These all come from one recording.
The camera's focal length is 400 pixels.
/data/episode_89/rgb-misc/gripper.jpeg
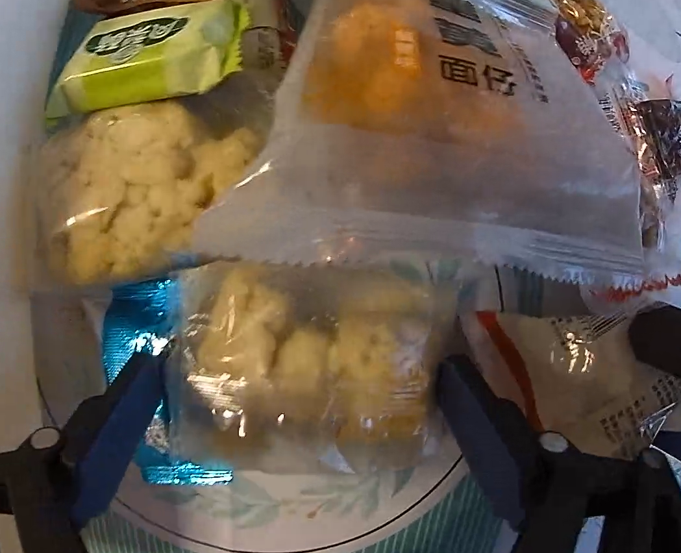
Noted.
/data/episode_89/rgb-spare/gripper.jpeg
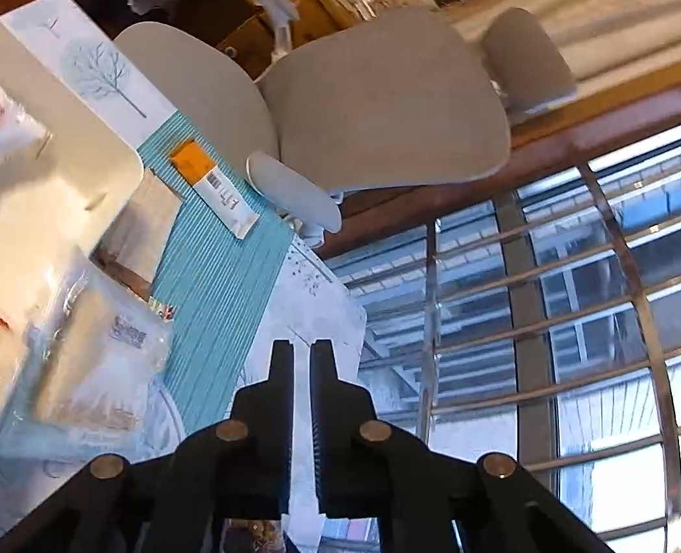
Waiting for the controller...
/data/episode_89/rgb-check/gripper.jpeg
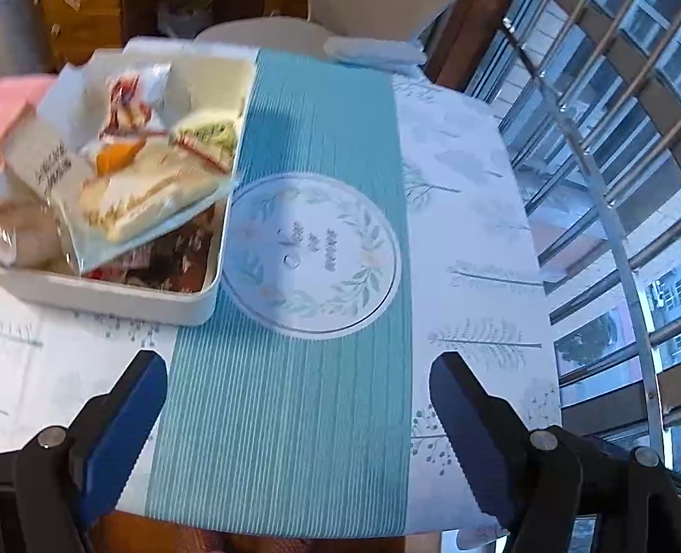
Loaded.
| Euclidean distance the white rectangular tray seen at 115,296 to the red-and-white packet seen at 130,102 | 0.259 metres |
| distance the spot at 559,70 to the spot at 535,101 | 0.102 metres |
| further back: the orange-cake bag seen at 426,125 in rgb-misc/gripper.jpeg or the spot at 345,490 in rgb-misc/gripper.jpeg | the spot at 345,490 in rgb-misc/gripper.jpeg |
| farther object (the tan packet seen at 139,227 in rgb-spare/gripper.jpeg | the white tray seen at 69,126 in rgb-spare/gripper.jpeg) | the tan packet |
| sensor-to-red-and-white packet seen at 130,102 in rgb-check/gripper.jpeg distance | 0.395 metres |
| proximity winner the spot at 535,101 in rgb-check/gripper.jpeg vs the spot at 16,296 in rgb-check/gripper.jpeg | the spot at 16,296 in rgb-check/gripper.jpeg |
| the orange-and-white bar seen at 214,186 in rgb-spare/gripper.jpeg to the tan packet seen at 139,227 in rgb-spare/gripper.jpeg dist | 0.129 metres |
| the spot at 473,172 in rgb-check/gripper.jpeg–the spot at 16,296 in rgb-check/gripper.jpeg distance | 0.604 metres |
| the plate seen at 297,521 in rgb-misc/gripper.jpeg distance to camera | 0.149 metres |
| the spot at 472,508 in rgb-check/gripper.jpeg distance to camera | 0.340 metres |
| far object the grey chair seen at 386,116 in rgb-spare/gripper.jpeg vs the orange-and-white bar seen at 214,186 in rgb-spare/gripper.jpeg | the grey chair |
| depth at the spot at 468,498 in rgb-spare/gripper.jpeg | 0.070 metres |
